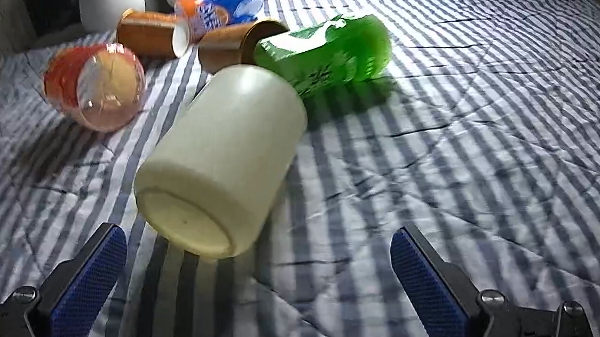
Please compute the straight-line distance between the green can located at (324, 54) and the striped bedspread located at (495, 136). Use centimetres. ~16.4 centimetres
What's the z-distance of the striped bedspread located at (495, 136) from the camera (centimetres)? ~22.1 centimetres
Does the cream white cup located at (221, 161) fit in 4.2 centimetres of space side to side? No
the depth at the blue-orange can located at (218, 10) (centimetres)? ~46.6 centimetres
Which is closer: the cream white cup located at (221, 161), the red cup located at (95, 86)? The cream white cup
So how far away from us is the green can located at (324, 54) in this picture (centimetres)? ~27.3 centimetres
